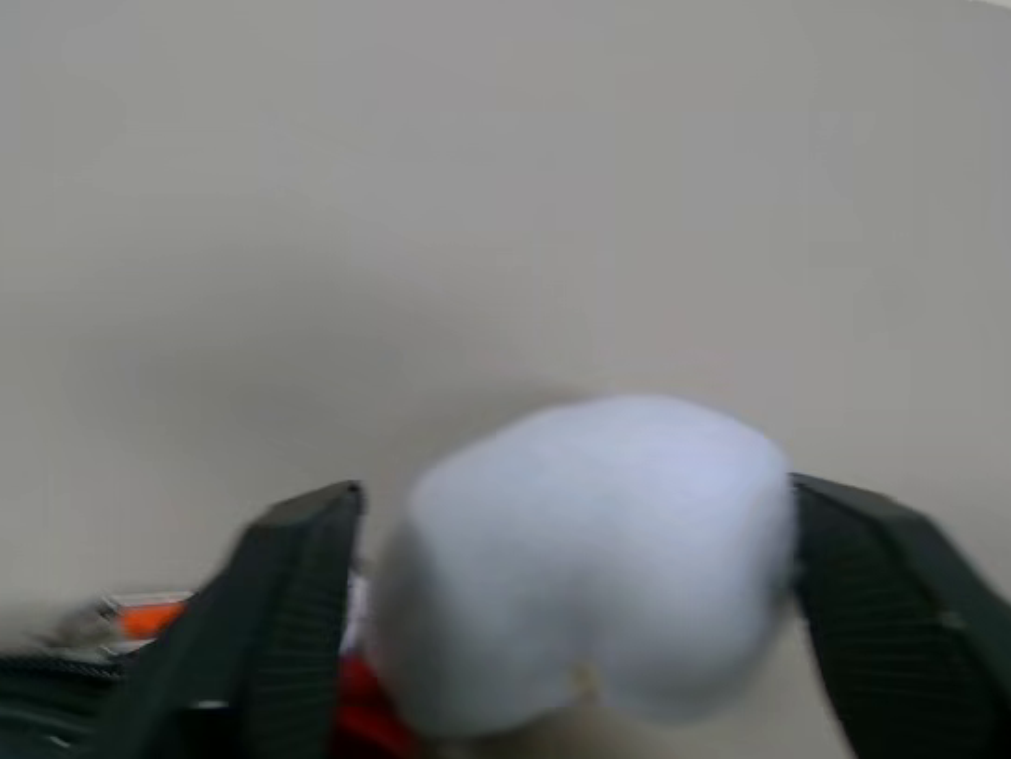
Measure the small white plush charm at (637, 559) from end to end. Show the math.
True size ≈ 5.5 cm
Endpoints: (375, 578), (792, 548)
Size in the image = √((792 − 375)² + (578 − 548)²) = 418 px
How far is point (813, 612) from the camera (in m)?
0.088
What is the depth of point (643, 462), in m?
0.090
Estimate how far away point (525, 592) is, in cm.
8.8
